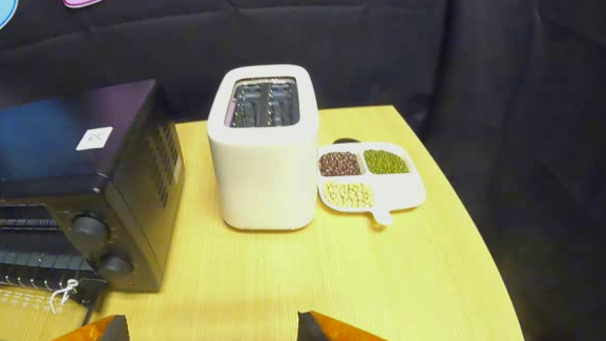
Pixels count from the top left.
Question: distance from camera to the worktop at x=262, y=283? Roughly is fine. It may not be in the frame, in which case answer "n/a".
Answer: 0.36 metres.

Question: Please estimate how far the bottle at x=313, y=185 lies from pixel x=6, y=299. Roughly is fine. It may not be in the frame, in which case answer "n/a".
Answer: n/a

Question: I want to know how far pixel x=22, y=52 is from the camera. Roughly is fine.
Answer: 0.57 metres.

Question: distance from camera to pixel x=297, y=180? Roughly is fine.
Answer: 0.39 metres.

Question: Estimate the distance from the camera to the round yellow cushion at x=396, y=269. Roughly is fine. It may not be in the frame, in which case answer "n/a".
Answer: n/a

